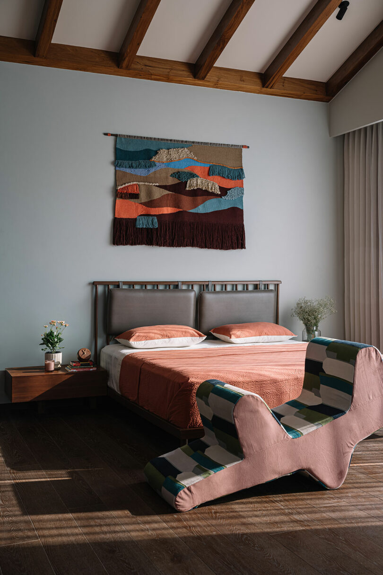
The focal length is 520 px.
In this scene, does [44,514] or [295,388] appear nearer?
[44,514]

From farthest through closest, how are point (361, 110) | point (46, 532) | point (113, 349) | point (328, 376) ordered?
point (361, 110) > point (113, 349) > point (328, 376) > point (46, 532)

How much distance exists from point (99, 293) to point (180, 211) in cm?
113

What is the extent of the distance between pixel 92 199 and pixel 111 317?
3.61ft

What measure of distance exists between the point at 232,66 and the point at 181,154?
105 centimetres

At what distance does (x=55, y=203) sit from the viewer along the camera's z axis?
15.1ft

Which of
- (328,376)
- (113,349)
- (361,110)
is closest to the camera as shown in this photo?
(328,376)

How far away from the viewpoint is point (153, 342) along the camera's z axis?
4402 mm

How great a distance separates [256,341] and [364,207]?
1.99 meters

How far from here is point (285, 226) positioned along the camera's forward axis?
5.62 m

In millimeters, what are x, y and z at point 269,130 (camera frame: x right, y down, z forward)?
(834, -1677, 5543)

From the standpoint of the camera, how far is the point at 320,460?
2.66m

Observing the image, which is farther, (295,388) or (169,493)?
(295,388)

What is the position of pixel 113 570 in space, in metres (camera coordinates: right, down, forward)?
(-0.30, 1.07, 1.96)

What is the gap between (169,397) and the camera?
316 centimetres

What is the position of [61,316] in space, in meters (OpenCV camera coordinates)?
(-1.16, 0.26, 4.62)

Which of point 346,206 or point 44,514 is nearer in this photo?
point 44,514

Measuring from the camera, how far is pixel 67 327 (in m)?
4.63

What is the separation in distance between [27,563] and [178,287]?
130 inches

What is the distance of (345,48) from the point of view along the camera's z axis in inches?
205

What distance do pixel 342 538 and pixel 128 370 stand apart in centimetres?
208

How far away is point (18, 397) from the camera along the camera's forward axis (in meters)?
4.04

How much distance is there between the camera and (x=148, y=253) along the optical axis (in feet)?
16.3
